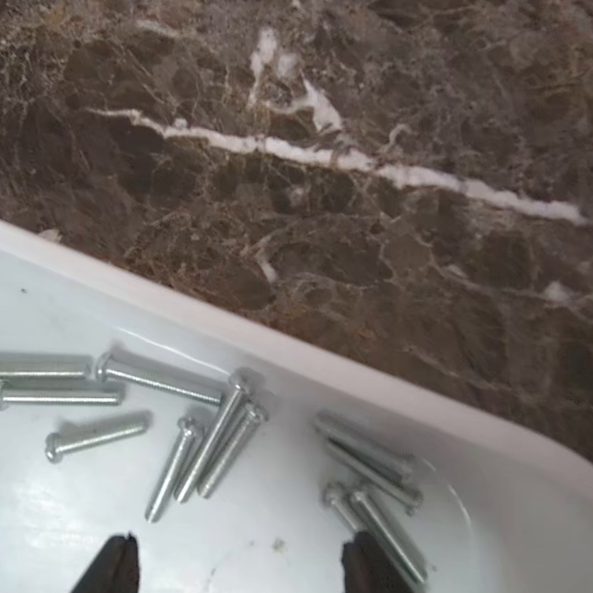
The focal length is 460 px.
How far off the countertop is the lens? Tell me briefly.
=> The camera is 15.9 cm above the countertop.
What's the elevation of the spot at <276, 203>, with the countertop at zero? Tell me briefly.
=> Relative to the countertop, the height of the spot at <276, 203> is 0.0 cm.
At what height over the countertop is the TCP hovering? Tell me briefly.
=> The tool tip's height over the countertop is 6.0 cm.
